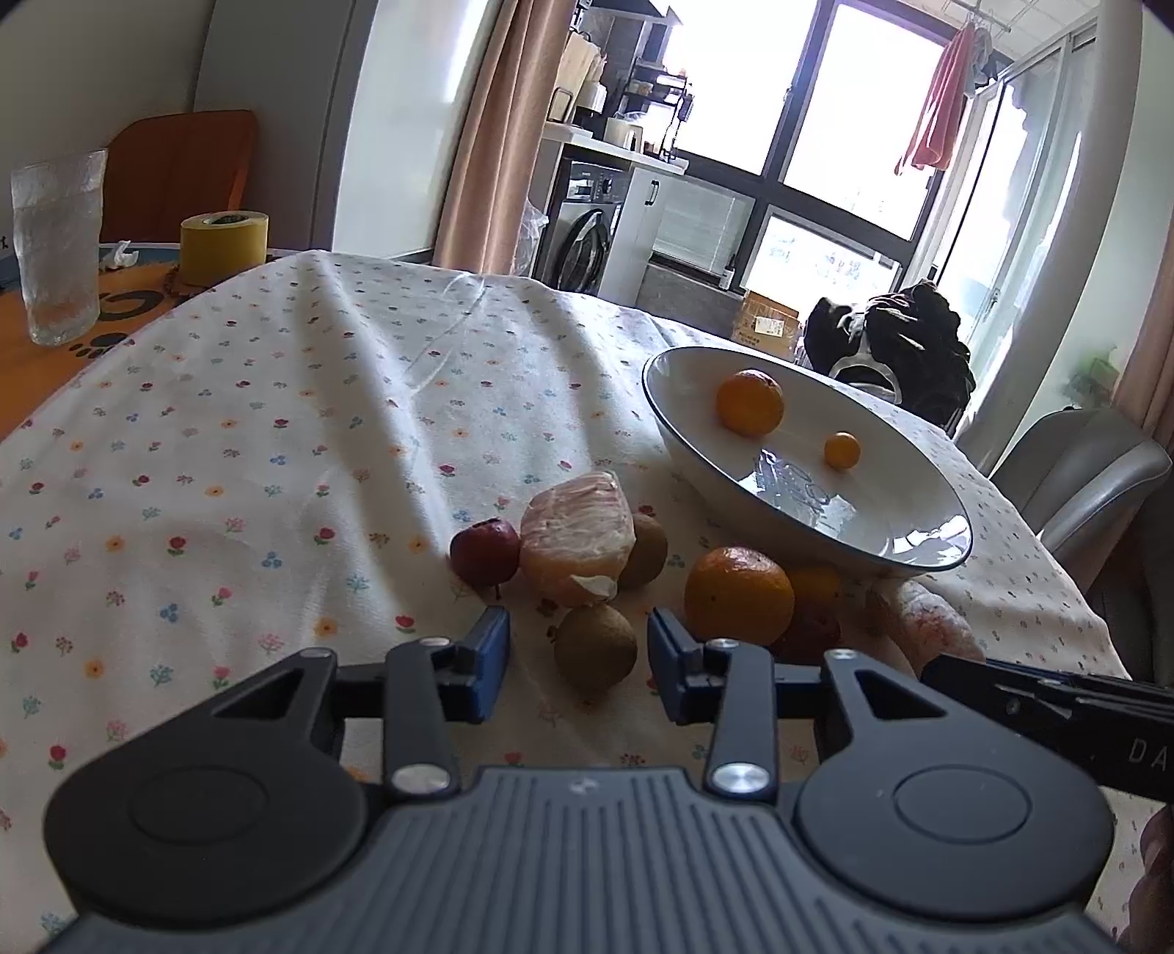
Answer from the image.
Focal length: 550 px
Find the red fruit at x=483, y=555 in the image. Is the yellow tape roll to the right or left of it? Left.
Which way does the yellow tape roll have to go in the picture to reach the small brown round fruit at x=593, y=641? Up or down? Down.
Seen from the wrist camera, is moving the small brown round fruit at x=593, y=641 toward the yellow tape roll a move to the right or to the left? Left.
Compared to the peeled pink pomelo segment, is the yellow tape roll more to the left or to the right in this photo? Left.
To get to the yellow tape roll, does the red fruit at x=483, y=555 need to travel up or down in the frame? Up.
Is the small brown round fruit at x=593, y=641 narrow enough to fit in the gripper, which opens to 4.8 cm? Yep.
